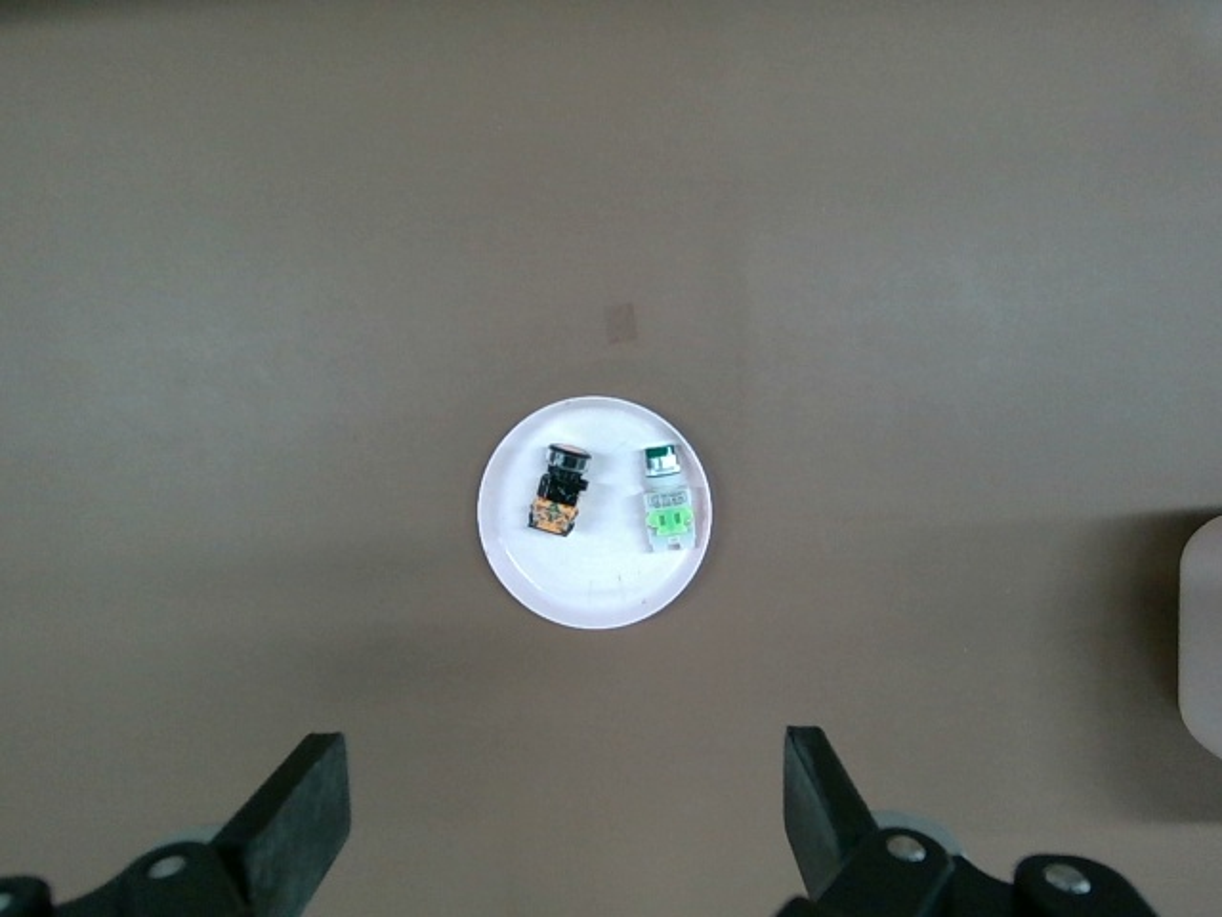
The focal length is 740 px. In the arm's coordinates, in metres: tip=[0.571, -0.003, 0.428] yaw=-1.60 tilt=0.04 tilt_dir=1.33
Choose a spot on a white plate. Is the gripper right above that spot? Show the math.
White plate: pixel (594, 585)
Going straight down, the gripper lands at: (628, 501)
Gap right in the image: about -0.028 m
Gap up in the image: about -0.069 m
Image right, in the arm's axes = (cos(yaw), sin(yaw)) = (cos(-1.60), sin(-1.60)) = (-0.029, -1.000)
Image up, in the arm's axes = (-sin(yaw), cos(yaw)) = (1.000, -0.029)
Move = gap right * image right + gap up * image up = -0.028 * (-0.029, -1.000) + (-0.069) * (1.000, -0.029) = (-0.068, 0.030) m
Goal = tip + move = (0.571, -0.003) + (-0.068, 0.030) = (0.503, 0.027) m
Length of the move = sqrt((-0.068)^2 + 0.030^2) = 0.074 m
Lined up (within 0.02 m)? 0.074 >= 0.02, so no
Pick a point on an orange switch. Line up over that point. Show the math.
Orange switch: pixel (556, 491)
Going straight down, the gripper lands at: (628, 501)
Gap right in the image: about -0.054 m
Gap up in the image: about 0.011 m
Image right, in the arm's axes = (cos(yaw), sin(yaw)) = (cos(-1.60), sin(-1.60)) = (-0.029, -1.000)
Image up, in the arm's axes = (-sin(yaw), cos(yaw)) = (1.000, -0.029)
Move = gap right * image right + gap up * image up = -0.054 * (-0.029, -1.000) + 0.011 * (1.000, -0.029) = (0.013, 0.054) m
Goal = tip + move = (0.571, -0.003) + (0.013, 0.054) = (0.584, 0.051) m
Length of the move = sqrt(0.013^2 + 0.054^2) = 0.056 m
Lined up before the move (within 0.02 m)? 0.056 >= 0.02, so no
